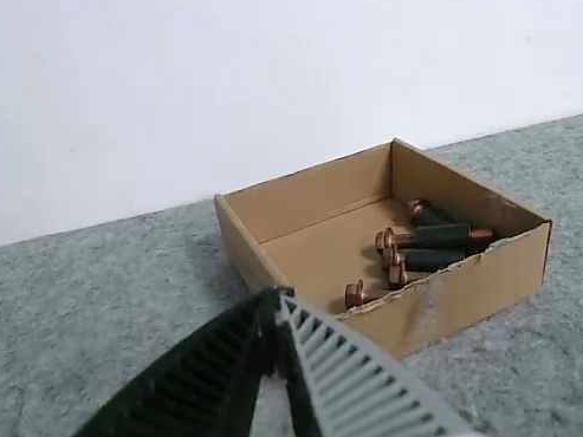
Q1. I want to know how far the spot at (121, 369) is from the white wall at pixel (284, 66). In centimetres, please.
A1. 26.8

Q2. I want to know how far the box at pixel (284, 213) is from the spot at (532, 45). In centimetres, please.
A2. 29.2

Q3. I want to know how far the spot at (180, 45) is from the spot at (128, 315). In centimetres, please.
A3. 21.1

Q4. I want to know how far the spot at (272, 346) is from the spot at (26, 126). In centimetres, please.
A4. 37.6

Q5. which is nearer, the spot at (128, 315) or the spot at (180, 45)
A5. spot at (128, 315)

